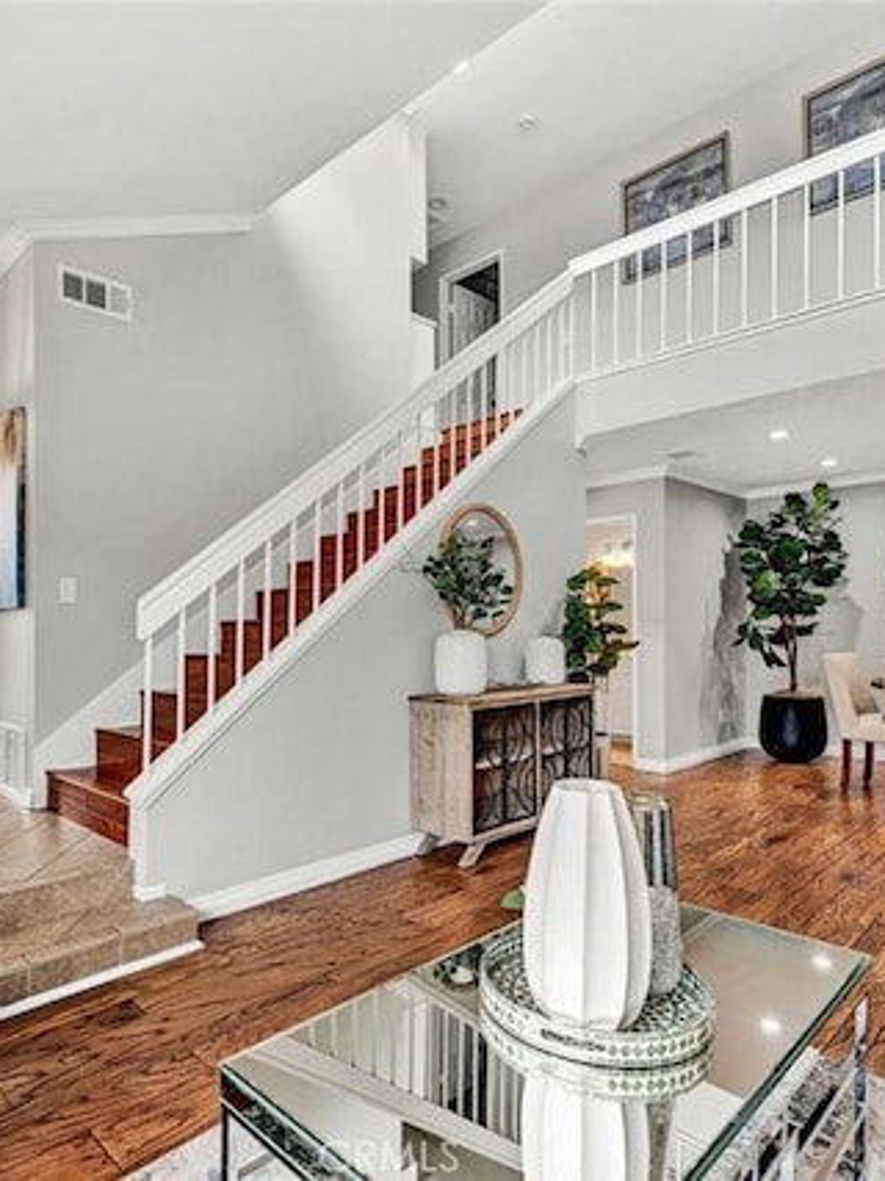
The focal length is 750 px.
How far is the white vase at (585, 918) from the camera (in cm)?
120.4
